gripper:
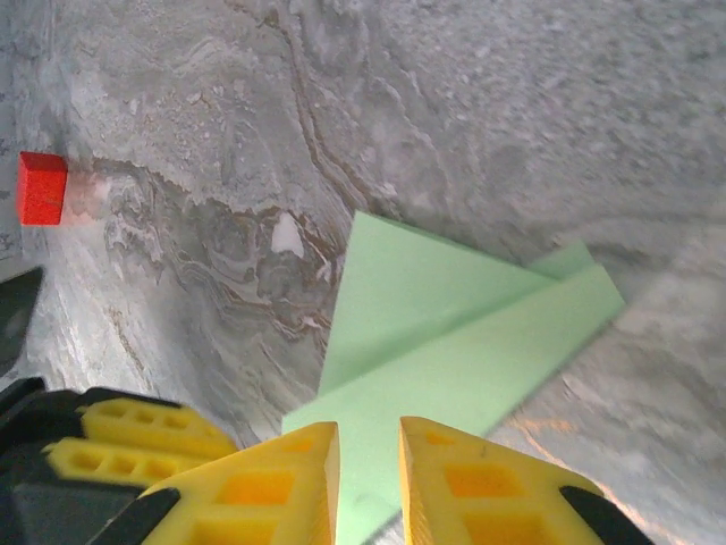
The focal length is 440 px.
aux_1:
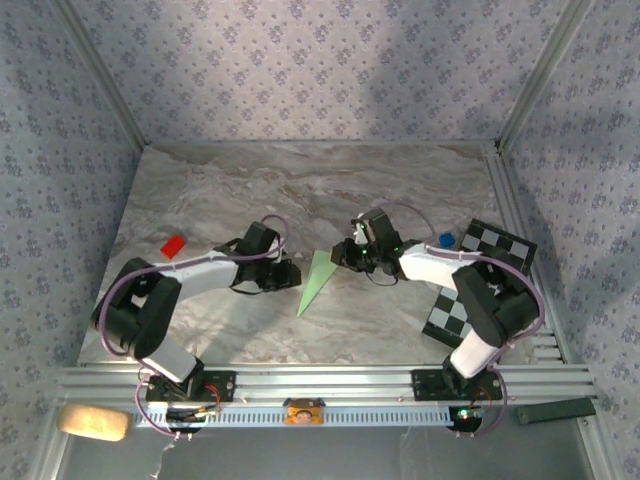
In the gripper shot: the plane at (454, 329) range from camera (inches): 5.0
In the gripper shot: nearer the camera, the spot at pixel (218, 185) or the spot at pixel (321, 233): spot at pixel (321, 233)
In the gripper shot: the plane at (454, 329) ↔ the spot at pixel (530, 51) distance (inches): 3.0
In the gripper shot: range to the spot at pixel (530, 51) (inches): 4.5
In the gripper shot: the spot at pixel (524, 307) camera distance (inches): 4.5
